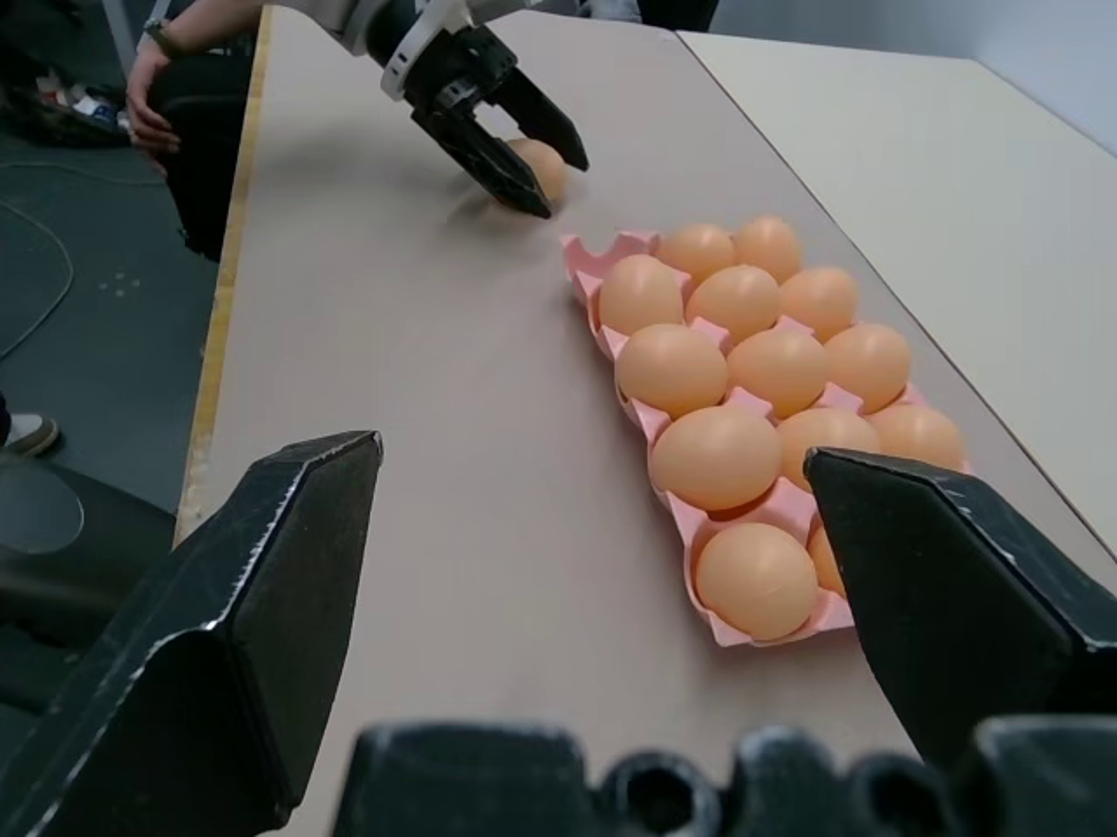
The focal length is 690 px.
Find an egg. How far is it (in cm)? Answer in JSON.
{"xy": [754, 574], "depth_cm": 22.6}
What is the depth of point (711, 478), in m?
0.25
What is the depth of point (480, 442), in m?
0.30
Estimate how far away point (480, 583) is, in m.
0.25
